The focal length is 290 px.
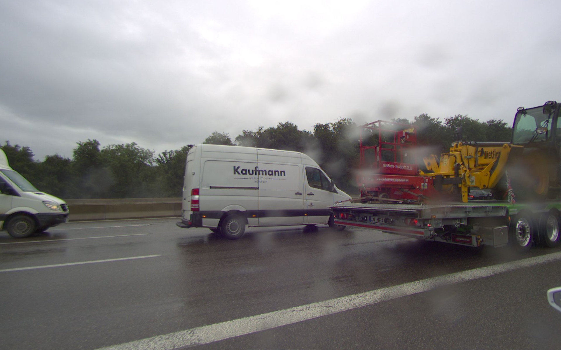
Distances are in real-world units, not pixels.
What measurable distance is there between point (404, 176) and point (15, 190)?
11357 millimetres

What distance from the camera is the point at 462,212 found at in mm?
5461

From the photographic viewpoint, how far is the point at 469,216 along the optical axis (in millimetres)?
5326

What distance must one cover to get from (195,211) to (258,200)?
1791 millimetres

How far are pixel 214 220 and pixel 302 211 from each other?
272 centimetres

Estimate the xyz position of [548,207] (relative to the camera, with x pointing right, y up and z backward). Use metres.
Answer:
(5.98, -0.65, -6.47)

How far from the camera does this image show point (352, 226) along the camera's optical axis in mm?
6165

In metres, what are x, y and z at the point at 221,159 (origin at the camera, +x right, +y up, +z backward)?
(-1.74, 0.49, -8.09)

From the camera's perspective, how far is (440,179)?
6544 mm

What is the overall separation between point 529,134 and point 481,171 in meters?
1.86

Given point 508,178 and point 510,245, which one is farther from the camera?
point 508,178

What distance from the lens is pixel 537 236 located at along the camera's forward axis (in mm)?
6603

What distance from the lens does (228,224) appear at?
8.06 meters

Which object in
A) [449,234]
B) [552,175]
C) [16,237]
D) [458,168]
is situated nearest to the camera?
[449,234]

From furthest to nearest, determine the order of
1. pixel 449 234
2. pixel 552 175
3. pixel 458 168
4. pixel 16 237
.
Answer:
1. pixel 16 237
2. pixel 552 175
3. pixel 458 168
4. pixel 449 234

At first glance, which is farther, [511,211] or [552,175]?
[552,175]

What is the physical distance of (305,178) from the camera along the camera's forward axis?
358 inches

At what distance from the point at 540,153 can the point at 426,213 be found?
4.66 meters

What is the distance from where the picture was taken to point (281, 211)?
342 inches

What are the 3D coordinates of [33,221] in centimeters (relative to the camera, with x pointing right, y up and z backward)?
(-788, -135, -912)

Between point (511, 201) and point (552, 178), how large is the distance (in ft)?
8.31

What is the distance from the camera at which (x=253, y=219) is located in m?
8.29

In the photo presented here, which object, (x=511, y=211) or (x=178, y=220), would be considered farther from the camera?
(x=178, y=220)
